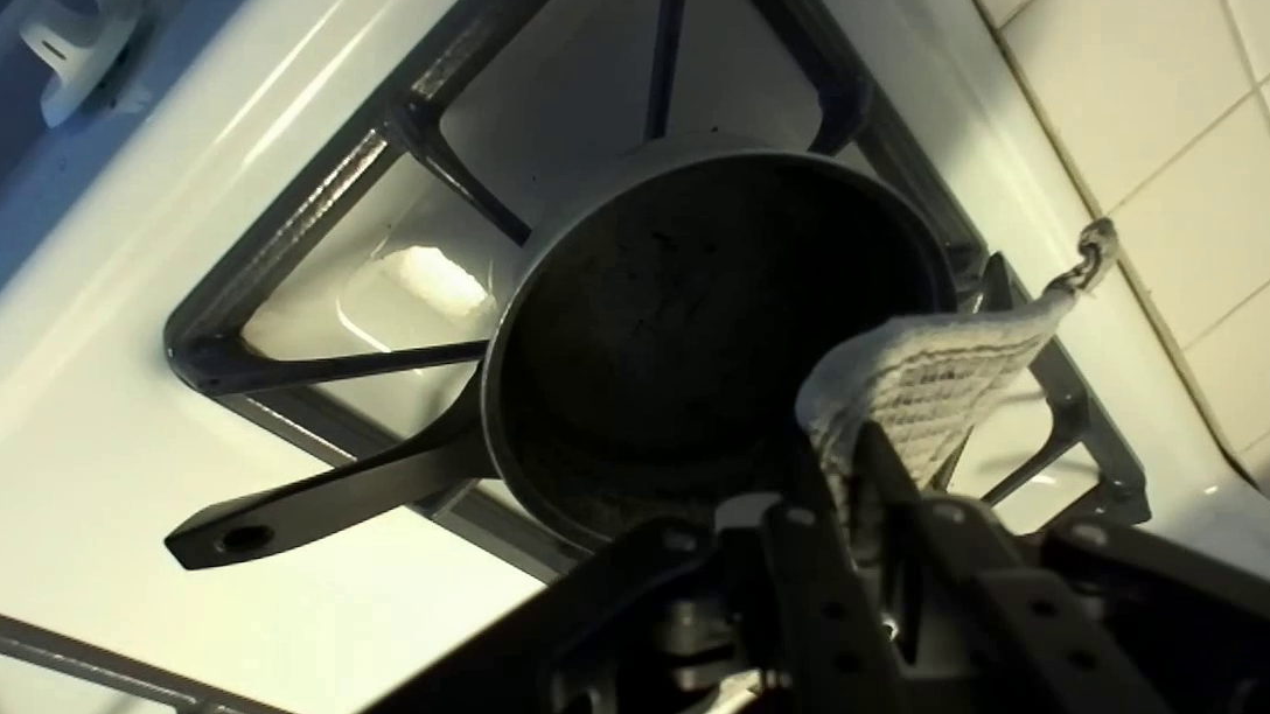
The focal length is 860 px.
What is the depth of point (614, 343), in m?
0.328
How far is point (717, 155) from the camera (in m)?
0.246
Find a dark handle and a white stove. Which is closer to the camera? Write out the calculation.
Dark handle: pixel (269, 523), depth ~ 27.6 cm
White stove: pixel (82, 449), depth ~ 32.6 cm
Compare the depths: 27.6 < 32.6
Closer to the camera: dark handle
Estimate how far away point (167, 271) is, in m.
0.296
